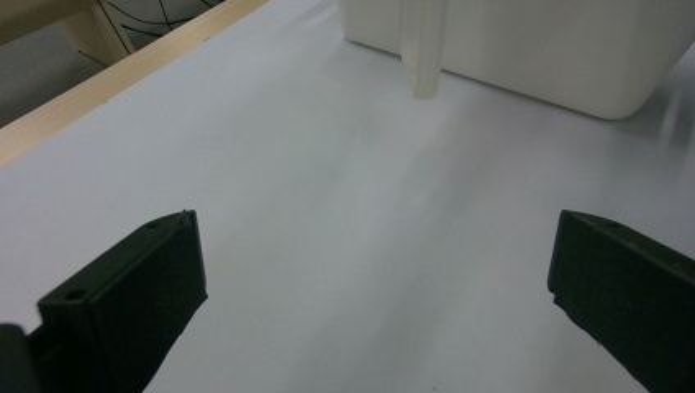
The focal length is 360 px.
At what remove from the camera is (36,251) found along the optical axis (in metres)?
0.233

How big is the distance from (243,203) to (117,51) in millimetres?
1717

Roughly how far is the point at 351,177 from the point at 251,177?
7.4 cm

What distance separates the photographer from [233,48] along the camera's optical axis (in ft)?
1.246

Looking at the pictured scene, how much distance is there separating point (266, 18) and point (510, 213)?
0.352 meters

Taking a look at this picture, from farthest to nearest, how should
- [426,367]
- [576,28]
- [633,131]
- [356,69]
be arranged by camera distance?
[356,69]
[633,131]
[576,28]
[426,367]

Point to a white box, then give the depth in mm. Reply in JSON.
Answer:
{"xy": [523, 49], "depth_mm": 261}

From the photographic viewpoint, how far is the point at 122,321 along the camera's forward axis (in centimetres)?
6.2

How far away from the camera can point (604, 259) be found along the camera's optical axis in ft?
0.255

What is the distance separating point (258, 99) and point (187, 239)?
26.1cm

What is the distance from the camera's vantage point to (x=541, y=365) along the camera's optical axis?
17.3 cm

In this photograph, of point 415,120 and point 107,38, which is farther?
point 107,38

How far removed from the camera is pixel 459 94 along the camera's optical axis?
30.3 centimetres

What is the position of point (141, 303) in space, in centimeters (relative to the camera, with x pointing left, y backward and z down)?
(3.9, -6.7, 2.0)

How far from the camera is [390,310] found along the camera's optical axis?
0.640ft

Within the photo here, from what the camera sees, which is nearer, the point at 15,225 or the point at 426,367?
the point at 426,367

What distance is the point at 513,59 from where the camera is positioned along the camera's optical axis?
272 millimetres

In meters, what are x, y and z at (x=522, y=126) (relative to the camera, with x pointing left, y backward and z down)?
(-0.135, -0.274, -0.054)
